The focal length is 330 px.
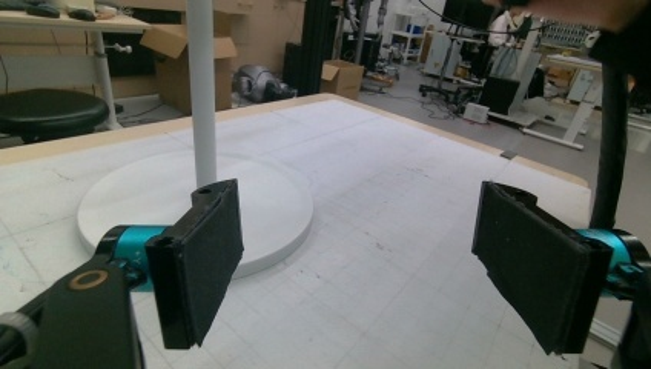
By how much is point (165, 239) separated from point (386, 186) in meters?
0.370

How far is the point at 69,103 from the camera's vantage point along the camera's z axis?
3.504 feet

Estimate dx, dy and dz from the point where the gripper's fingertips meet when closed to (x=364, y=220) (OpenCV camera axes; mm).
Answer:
(31, 30, 235)

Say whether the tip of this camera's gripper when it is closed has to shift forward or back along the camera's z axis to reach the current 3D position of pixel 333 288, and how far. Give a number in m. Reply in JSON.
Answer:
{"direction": "forward", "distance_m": 0.147}

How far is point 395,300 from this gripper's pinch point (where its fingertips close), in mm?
172

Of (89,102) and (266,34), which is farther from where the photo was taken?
(266,34)

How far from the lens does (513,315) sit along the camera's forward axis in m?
0.259

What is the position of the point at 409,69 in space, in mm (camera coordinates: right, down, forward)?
(1204, -1653, 4805)

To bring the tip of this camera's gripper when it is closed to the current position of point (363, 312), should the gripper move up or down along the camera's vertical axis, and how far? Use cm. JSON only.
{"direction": "down", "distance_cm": 8.6}

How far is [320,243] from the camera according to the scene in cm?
30.6

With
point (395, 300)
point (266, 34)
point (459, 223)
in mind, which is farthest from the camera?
point (266, 34)

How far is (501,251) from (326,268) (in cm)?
20.2

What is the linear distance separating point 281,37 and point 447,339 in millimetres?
3471

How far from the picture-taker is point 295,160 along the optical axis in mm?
450

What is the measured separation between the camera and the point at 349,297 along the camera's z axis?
25.4cm

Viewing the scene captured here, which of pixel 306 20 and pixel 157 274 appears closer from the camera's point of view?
pixel 157 274

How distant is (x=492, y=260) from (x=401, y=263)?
8.28 inches

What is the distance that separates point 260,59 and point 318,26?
1.884 meters

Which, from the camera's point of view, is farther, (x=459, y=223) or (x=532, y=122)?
(x=532, y=122)

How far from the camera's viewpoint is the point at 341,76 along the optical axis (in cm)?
273.2

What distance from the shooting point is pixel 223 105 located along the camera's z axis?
2.314 metres

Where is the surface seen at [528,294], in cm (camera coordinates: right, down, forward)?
(4.7, 2.5, 7.7)

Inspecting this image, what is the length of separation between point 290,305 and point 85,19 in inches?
62.50

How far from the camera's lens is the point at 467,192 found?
436 millimetres

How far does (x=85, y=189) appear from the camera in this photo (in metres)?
0.328

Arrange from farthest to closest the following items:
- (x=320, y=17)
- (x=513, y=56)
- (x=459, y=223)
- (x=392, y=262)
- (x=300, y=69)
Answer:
(x=513, y=56) > (x=300, y=69) > (x=320, y=17) > (x=459, y=223) > (x=392, y=262)

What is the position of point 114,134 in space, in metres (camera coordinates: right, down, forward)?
(-0.284, -0.067, 0.445)
